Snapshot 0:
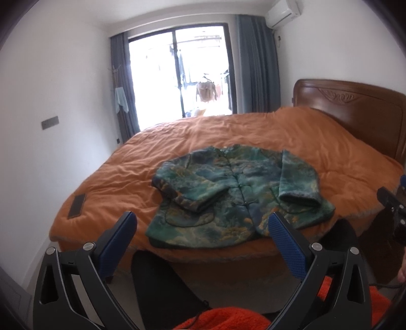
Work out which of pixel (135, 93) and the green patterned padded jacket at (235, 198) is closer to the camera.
The green patterned padded jacket at (235, 198)
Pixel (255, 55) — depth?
2.03 meters
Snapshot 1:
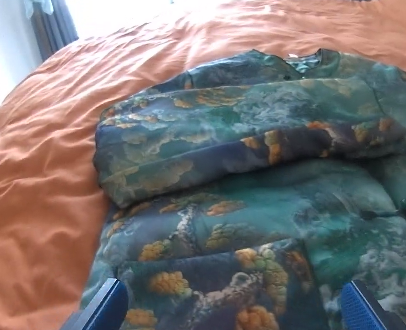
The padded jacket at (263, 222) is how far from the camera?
0.19 meters
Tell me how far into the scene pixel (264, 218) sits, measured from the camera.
0.20 meters
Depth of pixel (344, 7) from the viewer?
1.10 meters
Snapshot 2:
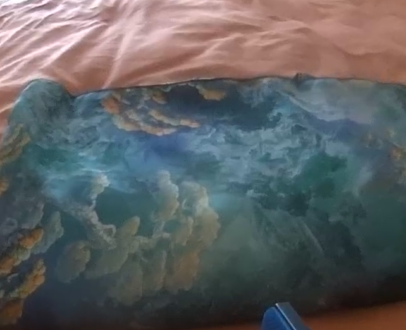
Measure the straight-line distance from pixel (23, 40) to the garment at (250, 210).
0.64 meters
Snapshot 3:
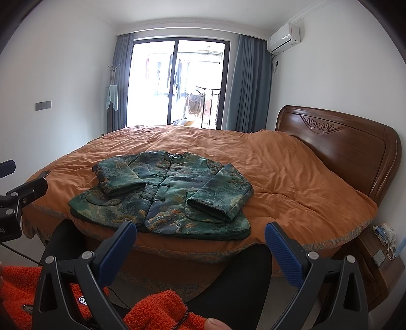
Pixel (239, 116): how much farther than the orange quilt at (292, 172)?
1.71 meters
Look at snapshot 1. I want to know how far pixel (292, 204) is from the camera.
0.20 meters
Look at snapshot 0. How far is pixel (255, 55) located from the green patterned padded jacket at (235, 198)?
2.68 meters
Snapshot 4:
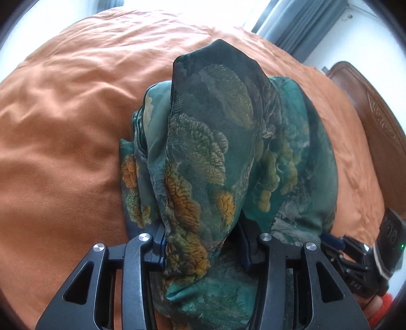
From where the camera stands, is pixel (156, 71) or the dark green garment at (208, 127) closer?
The dark green garment at (208, 127)
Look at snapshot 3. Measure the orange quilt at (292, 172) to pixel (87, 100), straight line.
2.72 meters
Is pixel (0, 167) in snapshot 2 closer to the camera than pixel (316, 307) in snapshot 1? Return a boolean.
False
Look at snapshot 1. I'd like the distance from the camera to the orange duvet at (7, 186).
0.31 meters
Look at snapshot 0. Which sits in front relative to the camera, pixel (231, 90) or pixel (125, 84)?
Pixel (125, 84)
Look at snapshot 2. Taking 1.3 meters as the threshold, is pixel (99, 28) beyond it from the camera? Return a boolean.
False
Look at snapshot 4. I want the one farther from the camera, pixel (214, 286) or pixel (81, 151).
Pixel (81, 151)
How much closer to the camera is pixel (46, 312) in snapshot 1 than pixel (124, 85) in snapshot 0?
2.04 meters
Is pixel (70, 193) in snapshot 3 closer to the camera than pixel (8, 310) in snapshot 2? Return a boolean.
False
